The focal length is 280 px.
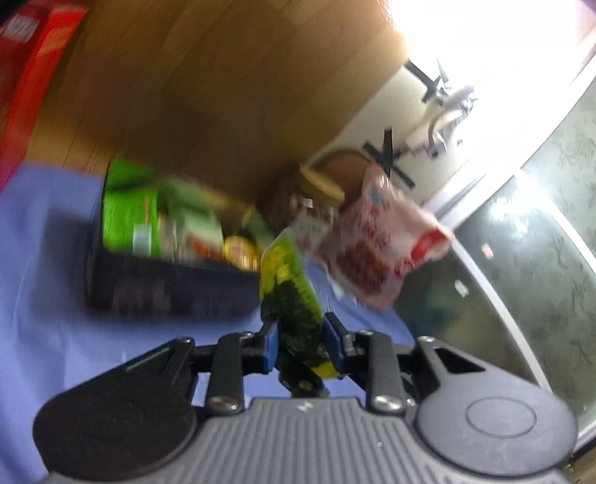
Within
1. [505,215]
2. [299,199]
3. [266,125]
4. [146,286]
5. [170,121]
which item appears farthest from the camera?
[505,215]

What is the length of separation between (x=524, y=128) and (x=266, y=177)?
71.8 centimetres

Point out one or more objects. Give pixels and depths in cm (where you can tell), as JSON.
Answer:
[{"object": "blue cloth", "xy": [45, 261]}, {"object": "tan lid", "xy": [317, 194], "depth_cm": 40.8}, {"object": "pink snack bag", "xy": [380, 253], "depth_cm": 52.4}]

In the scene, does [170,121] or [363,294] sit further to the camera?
[363,294]

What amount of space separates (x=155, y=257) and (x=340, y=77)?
0.34m

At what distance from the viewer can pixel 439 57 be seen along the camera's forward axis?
14.24 inches

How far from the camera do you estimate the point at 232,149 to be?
38.1cm

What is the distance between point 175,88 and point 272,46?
13.2cm

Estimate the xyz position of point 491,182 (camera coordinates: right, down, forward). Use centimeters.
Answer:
(50.1, -19.7, 60.6)

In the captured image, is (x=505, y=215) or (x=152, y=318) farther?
(x=505, y=215)

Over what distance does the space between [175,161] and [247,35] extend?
203 millimetres

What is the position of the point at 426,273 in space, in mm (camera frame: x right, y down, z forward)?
(329, 48, 704)

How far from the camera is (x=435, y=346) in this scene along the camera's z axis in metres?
0.09

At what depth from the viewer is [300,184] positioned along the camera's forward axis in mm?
410

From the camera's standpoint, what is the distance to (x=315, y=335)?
0.14 metres

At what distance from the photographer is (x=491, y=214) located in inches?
23.64

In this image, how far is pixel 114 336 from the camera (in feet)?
0.62

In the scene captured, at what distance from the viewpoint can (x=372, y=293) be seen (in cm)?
56.7
